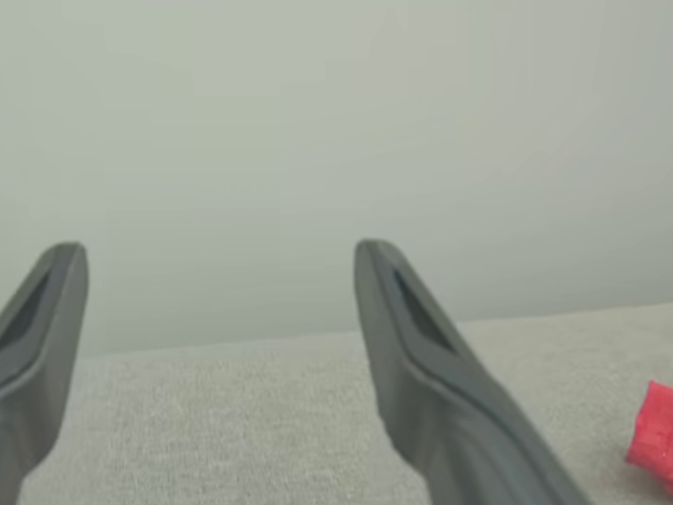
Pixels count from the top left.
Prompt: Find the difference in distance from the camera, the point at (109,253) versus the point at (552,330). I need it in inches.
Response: 5.5 in

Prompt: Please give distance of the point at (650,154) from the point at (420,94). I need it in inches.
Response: 10.3 in

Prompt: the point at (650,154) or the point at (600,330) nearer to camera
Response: The point at (600,330)

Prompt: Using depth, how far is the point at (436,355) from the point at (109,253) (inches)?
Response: 24.1 in

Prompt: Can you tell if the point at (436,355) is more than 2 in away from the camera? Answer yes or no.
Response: Yes

